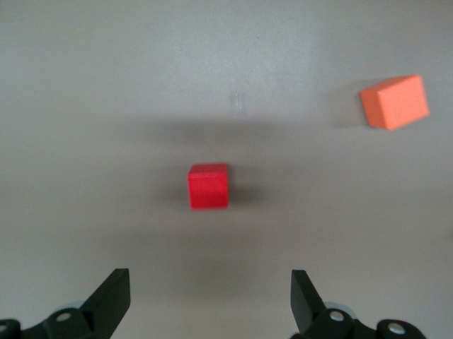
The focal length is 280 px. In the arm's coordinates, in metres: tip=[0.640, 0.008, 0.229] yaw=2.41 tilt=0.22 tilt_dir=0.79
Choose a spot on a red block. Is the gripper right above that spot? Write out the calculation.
Red block: at (207, 178)
Where the gripper would land: (221, 177)
Offset right in the image ≈ -0.018 m
Offset up in the image ≈ -0.001 m
Image right, in the arm's axes = (cos(yaw), sin(yaw)) = (cos(2.41), sin(2.41)) = (-0.744, 0.668)
Image up, in the arm's axes = (-sin(yaw), cos(yaw)) = (-0.668, -0.744)
Move = offset right · image right + offset up · image up = -0.018 · (-0.744, 0.668) + (-0.001) · (-0.668, -0.744) = (0.014, -0.011) m
Goal = tip + move = (0.640, 0.008) + (0.014, -0.011) = (0.654, -0.003) m
Length of the move = √(0.014² + (-0.011)²) = 0.018 m
Lined up (within 0.02 m)? 0.018 < 0.02, so yes
